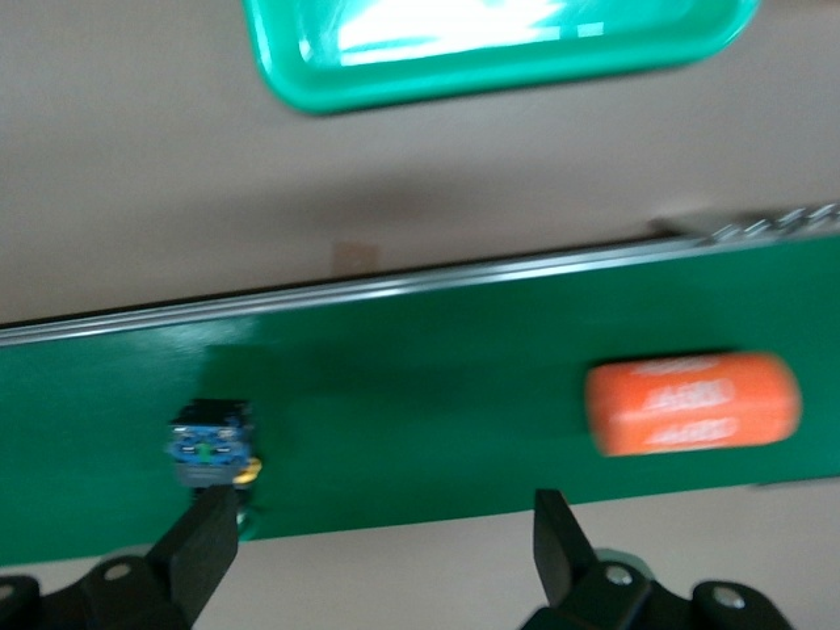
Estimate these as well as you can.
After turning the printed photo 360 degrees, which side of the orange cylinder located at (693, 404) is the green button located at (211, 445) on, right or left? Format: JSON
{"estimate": "left"}
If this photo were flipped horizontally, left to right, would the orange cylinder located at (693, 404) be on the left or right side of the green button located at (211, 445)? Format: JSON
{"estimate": "left"}
